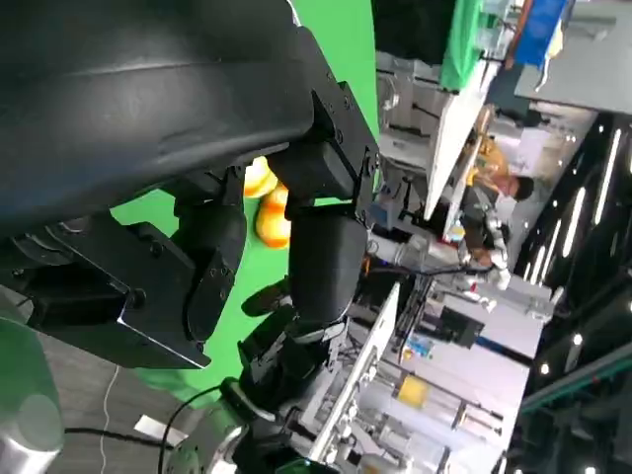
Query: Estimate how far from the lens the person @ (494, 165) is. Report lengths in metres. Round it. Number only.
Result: 2.8
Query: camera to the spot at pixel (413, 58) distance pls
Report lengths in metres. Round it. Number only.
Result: 1.0
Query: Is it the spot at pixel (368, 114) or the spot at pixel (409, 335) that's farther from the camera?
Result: spot at pixel (409, 335)
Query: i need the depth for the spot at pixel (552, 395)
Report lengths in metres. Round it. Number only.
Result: 3.6
